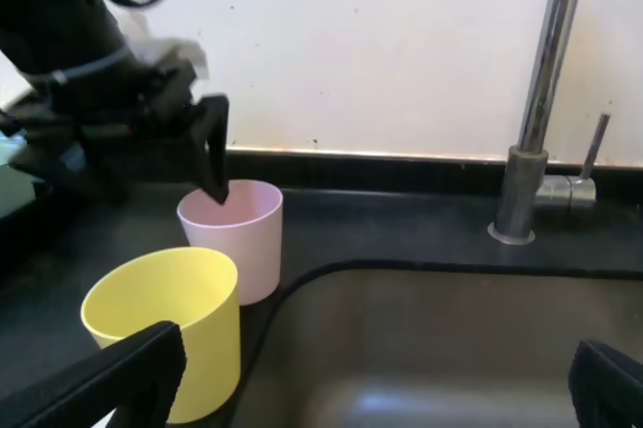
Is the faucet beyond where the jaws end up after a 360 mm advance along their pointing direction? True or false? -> False.
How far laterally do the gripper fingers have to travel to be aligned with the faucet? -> 139 mm right.
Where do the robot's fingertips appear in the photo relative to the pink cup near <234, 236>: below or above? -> Below.
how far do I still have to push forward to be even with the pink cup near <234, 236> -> 169 mm.
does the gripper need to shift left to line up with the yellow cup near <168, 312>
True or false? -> True.
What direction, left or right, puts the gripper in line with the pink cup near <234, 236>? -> Left.
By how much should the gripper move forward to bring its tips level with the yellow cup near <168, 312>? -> 124 mm.
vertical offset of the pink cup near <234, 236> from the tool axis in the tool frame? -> 73 mm down.
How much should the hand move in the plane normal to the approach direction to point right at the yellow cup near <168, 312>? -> 138 mm left, then 103 mm down.
